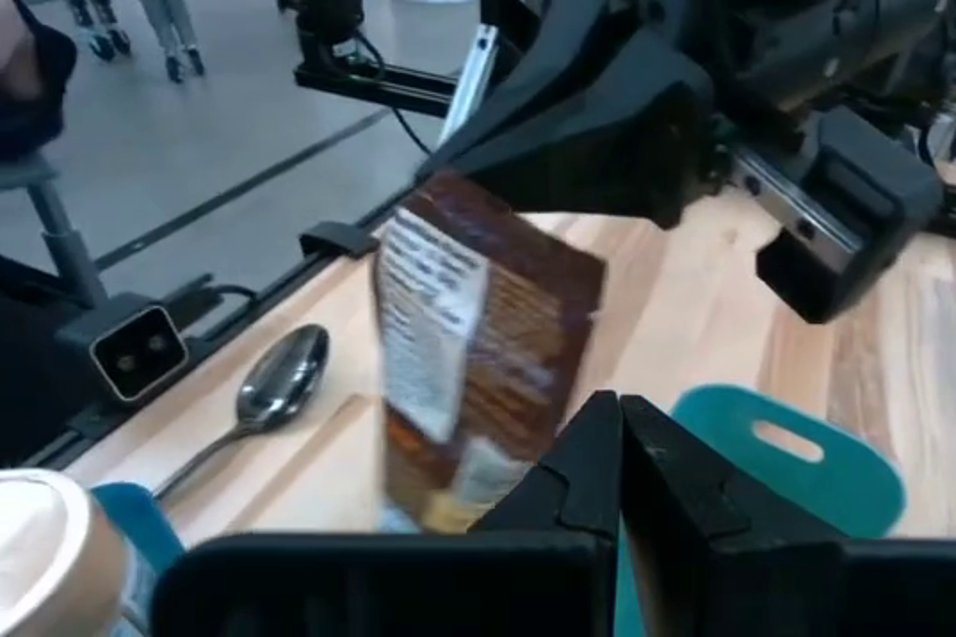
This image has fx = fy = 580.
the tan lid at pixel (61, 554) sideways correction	left 144 mm
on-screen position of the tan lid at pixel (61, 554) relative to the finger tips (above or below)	below
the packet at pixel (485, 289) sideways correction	left 30 mm
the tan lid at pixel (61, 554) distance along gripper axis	24 mm
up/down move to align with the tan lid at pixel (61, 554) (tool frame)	down 55 mm
